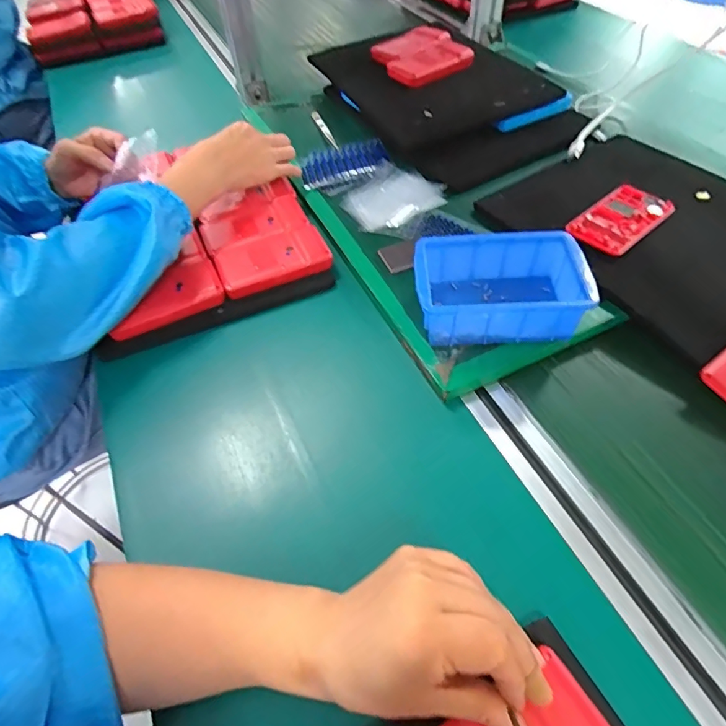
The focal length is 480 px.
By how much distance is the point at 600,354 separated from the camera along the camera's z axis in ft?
1.499

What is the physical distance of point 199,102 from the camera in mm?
1145

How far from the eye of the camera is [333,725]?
294 millimetres

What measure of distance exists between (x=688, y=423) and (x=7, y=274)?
1.922 ft

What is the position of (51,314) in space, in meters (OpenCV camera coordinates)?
(-0.268, -0.041, 0.414)

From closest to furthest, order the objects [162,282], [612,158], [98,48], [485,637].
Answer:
[485,637], [162,282], [612,158], [98,48]

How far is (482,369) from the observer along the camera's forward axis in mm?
430

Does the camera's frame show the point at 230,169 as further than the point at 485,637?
Yes

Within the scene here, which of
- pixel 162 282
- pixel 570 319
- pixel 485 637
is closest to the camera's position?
pixel 485 637

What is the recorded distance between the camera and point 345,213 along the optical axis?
57.9cm

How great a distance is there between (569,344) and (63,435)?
59.4cm

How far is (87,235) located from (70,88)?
2.589ft

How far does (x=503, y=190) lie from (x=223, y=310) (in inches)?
14.34

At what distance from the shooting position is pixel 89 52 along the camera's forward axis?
957 mm

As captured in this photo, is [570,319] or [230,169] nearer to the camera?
[570,319]

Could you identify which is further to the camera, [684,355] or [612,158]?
[612,158]

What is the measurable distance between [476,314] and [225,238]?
0.311 meters

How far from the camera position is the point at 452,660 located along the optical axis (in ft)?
0.722

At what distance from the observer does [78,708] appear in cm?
25.6

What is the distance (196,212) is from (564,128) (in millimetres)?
495

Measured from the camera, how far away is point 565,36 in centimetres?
106.7

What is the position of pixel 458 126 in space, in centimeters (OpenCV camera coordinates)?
(12.8, -31.7, 64.6)

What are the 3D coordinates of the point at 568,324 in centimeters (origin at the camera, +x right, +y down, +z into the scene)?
(18.0, -3.3, 42.3)
